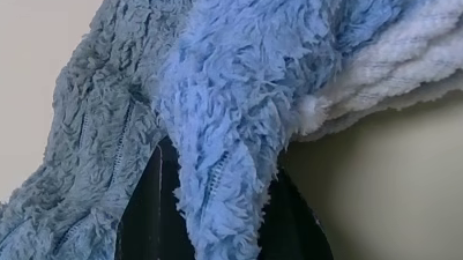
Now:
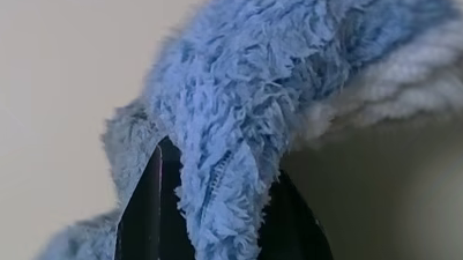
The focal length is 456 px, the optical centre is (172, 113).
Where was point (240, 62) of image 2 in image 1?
moved
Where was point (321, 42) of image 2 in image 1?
moved
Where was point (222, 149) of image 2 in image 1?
moved
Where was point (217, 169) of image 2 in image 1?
moved
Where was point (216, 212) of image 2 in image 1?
moved
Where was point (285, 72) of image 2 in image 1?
moved
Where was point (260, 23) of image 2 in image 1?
moved
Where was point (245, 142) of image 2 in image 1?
moved
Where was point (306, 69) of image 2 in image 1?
moved
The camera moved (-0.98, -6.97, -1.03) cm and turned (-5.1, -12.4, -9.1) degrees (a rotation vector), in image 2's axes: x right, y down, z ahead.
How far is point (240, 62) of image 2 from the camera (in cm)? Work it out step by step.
In image 1: it moved, so can't triangulate
Depth ~ 8.5 cm
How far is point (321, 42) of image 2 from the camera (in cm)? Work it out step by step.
In image 1: it moved, so can't triangulate
Depth ~ 8.3 cm
